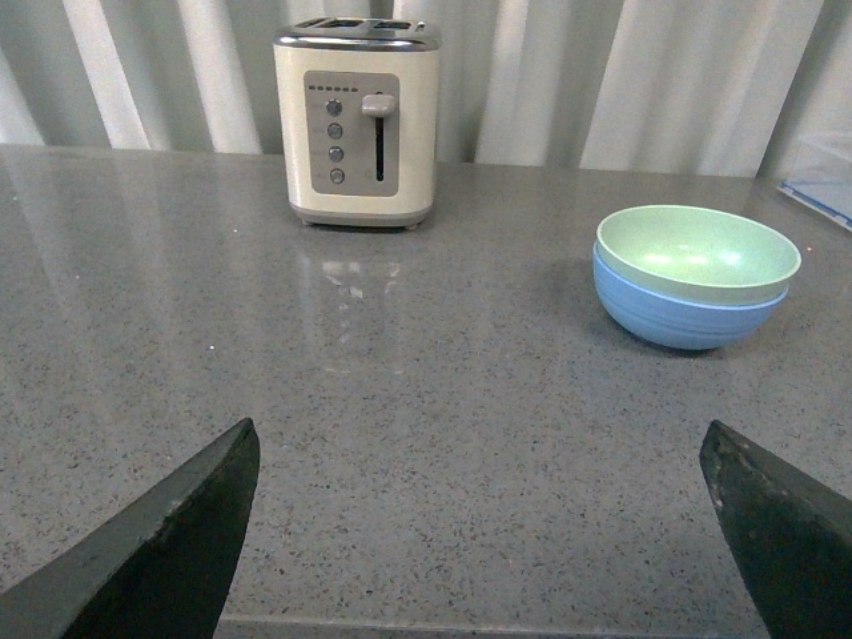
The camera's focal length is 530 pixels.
In this wrist-cam shot, is the green bowl near (706, 256) on the left or the right side of the fingers?

Right.

Work out how far left or right the blue bowl near (663, 320) is from the claw.

Right by 15.2 cm.

Approach-axis distance from fingertips to the blue bowl near (663, 320), please.

23.4 cm.

how far in front of the tool tip is the green bowl near (706, 256), along the approach

33.0 cm.

